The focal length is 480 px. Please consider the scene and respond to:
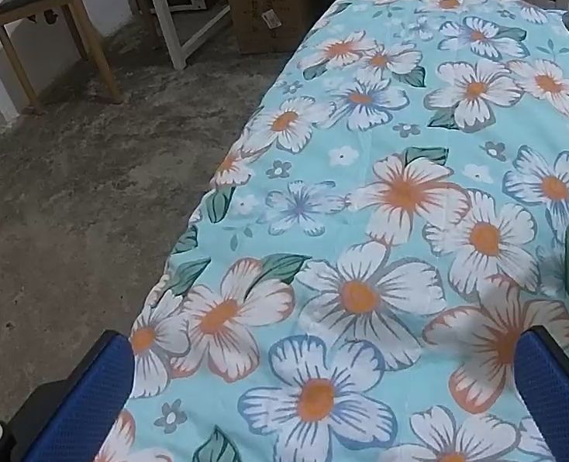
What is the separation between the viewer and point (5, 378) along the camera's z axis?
2.671ft

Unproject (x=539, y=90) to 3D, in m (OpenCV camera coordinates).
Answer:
(0.182, -0.100, 0.296)

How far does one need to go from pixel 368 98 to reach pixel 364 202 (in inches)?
4.16

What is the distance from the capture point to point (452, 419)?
184 millimetres

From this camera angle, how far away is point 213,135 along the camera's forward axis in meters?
1.177

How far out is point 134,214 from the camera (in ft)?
3.425

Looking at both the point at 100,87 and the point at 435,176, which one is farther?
the point at 100,87

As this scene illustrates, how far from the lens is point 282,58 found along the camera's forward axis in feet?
4.507

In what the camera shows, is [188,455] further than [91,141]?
No

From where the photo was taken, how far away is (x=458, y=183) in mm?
253

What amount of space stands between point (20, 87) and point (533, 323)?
1.732 meters

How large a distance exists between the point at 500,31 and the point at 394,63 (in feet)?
0.334

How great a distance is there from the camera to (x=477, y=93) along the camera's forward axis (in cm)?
30.3

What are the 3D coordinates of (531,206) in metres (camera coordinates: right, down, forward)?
(0.138, -0.013, 0.241)

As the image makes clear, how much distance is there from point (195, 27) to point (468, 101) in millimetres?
1538

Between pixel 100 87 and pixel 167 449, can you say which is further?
pixel 100 87

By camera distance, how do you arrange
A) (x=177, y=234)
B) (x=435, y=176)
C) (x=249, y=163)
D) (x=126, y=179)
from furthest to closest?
1. (x=126, y=179)
2. (x=177, y=234)
3. (x=249, y=163)
4. (x=435, y=176)

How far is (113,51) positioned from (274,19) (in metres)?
0.717

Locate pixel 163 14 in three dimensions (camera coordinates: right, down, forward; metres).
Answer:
(-0.376, -0.648, 1.304)

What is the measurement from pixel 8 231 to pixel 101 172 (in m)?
0.300

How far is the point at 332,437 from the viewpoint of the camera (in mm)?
186

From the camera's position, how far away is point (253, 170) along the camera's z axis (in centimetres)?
31.3

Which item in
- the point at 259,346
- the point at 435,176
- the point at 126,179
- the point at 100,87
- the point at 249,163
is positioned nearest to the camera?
the point at 259,346
